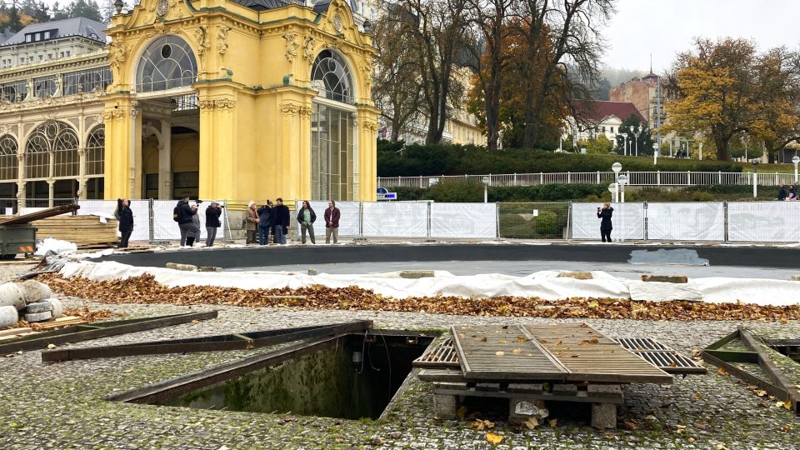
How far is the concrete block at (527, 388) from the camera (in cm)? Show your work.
Endpoints: (507, 388), (543, 388)
Physical size ≈ 26.4 cm
Size in the image = 543 - 507 = 36 px
Focal length ≈ 700 px
Depth = focal length × physical size / size in the image = 700 × 26.4 / 36 = 513.3 cm
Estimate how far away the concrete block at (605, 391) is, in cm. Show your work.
Endpoints: (586, 390), (622, 391)
Physical size ≈ 25.5 cm
Size in the image = √((622 - 586)² + (391 - 390)²) = 36 px
Depth = focal length × physical size / size in the image = 700 × 25.5 / 36 = 495.8 cm
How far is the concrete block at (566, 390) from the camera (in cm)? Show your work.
Endpoints: (551, 389), (577, 390)
Physical size ≈ 18.3 cm
Size in the image = √((577 - 551)² + (390 - 389)²) = 26 px
Depth = focal length × physical size / size in the image = 700 × 18.3 / 26 = 492.7 cm
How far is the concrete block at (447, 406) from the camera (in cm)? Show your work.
Endpoints: (433, 403), (458, 403)
Physical size ≈ 19.1 cm
Size in the image = 458 - 433 = 25 px
Depth = focal length × physical size / size in the image = 700 × 19.1 / 25 = 534.8 cm
